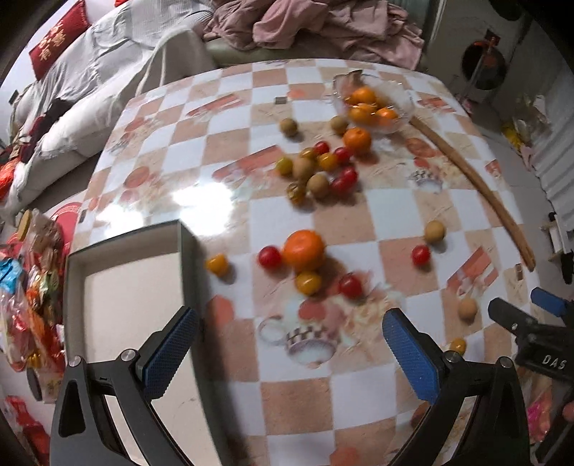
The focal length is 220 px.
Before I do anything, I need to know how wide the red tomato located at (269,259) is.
My estimate is 2.1 cm.

